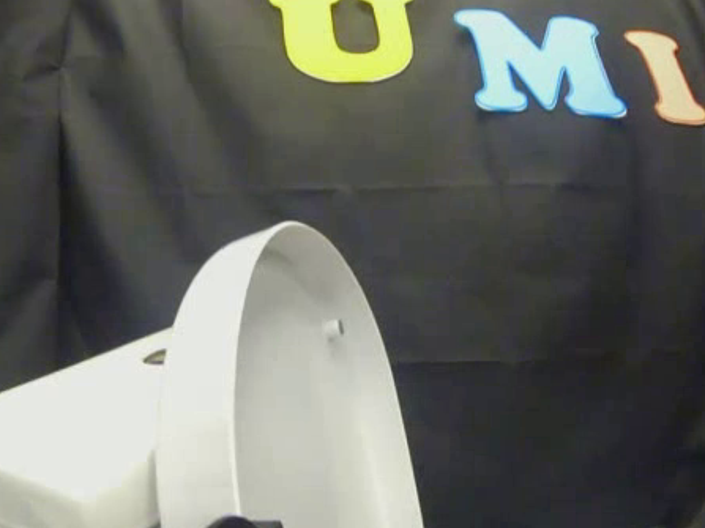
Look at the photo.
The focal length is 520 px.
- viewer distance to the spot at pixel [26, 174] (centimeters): 75.4
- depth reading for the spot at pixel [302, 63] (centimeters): 89.8
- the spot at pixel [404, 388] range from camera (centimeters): 92.0
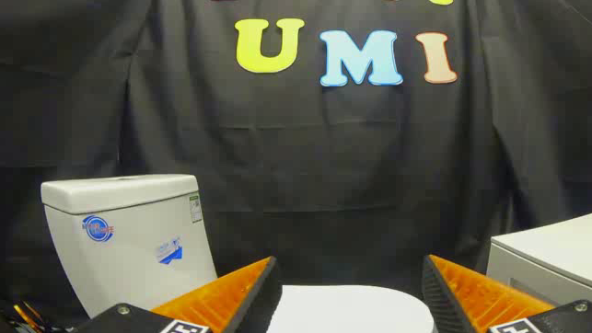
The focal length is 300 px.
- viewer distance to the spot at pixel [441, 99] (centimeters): 107.8
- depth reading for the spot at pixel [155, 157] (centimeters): 104.5
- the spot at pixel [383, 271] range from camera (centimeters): 110.1
